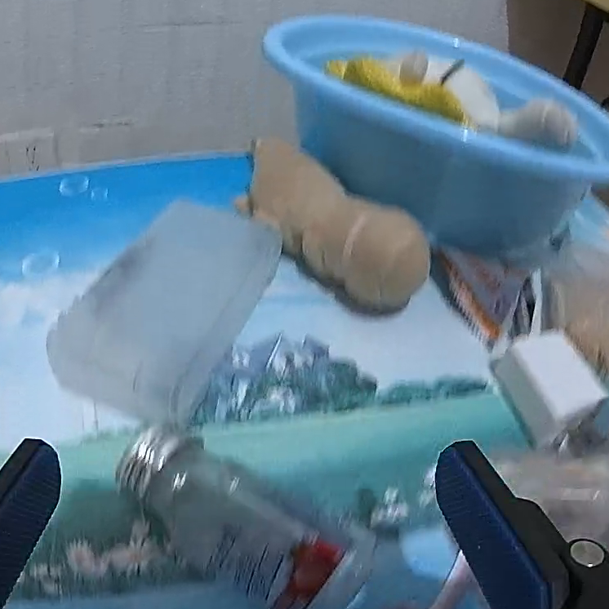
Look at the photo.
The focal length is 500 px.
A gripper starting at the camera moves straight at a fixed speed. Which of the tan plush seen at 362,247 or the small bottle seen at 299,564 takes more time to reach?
The tan plush.
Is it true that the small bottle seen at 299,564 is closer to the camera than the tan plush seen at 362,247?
Yes.
